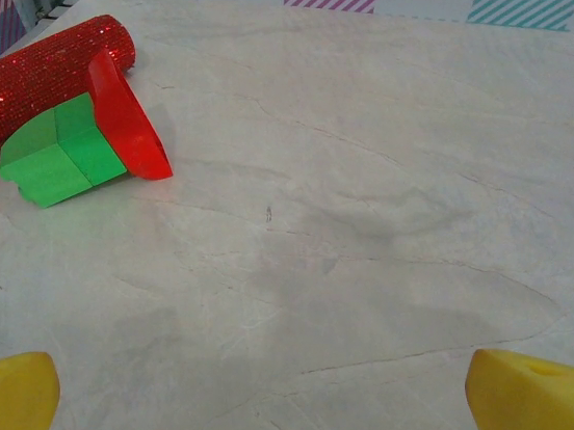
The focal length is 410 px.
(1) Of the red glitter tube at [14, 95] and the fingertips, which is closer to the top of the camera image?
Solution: the red glitter tube at [14, 95]
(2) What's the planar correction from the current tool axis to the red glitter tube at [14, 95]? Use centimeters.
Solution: 13.3 to the left, then 3.7 up
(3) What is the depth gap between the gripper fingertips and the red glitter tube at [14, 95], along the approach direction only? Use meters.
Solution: 0.160
